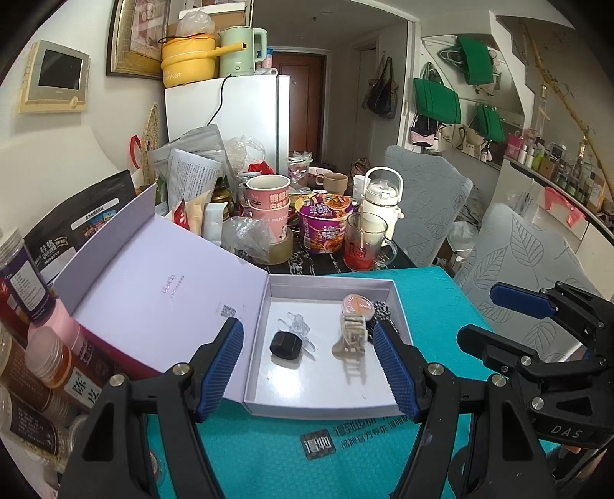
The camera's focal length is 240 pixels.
| nearer to lens (the white box located at column 330, row 411 / the point at column 220, row 326) | the white box located at column 330, row 411 |
| Euclidean distance the point at column 220, row 326 to the beige hair clip located at column 351, row 338 | 18.0 cm |
| distance the point at column 239, row 407 to the point at column 355, row 292 | 27.1 cm |
| the beige hair clip located at column 351, row 338 range from camera | 31.9 cm |
| depth at the point at column 396, row 209 | 51.9 cm |
| the point at column 250, row 323 depth estimate | 30.5 cm |
| the point at column 325, row 78 distance to camera | 284.7 cm |
| depth reading for the point at column 355, row 292 | 41.1 cm |
